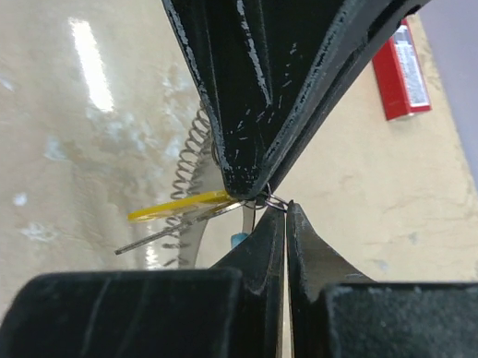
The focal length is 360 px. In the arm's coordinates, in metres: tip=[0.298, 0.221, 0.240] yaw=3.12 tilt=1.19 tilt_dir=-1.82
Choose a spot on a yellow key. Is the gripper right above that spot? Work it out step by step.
Yellow key: at (212, 198)
Where the gripper would land: (164, 238)
Offset right in the picture ~ -0.029 m (measured in the arm's xy plane; from this camera angle, the point appears right of the landing spot)
Offset up in the picture ~ 0.003 m
Picture right, in the arm's axes = (cos(yaw), sin(yaw)) = (cos(3.12), sin(3.12)) = (-1.000, 0.022)
Picture up, in the arm's axes = (-sin(yaw), cos(yaw)) = (-0.022, -1.000)
Move = offset right * picture right + offset up * picture up = -0.029 * (-1.000, 0.022) + 0.003 * (-0.022, -1.000) = (0.029, -0.004) m
Goal = tip + move = (0.298, 0.221) + (0.029, -0.004) = (0.327, 0.217) m
Distance to move = sqrt(0.029**2 + (-0.004)**2) = 0.029 m
Lined up (within 0.02 m)? 0.029 >= 0.02, so no
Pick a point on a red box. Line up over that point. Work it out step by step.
Red box: at (397, 68)
Where the gripper would land: (164, 238)
Offset right in the picture ~ 0.277 m
Offset up in the picture ~ 0.235 m
Picture right, in the arm's axes = (cos(yaw), sin(yaw)) = (cos(3.12), sin(3.12)) = (-1.000, 0.022)
Picture up, in the arm's axes = (-sin(yaw), cos(yaw)) = (-0.022, -1.000)
Move = offset right * picture right + offset up * picture up = 0.277 * (-1.000, 0.022) + 0.235 * (-0.022, -1.000) = (-0.282, -0.229) m
Goal = tip + move = (0.298, 0.221) + (-0.282, -0.229) = (0.016, -0.008) m
Distance to move = sqrt((-0.282)**2 + (-0.229)**2) = 0.363 m
Lined up before the move (within 0.02 m)? 0.363 >= 0.02, so no
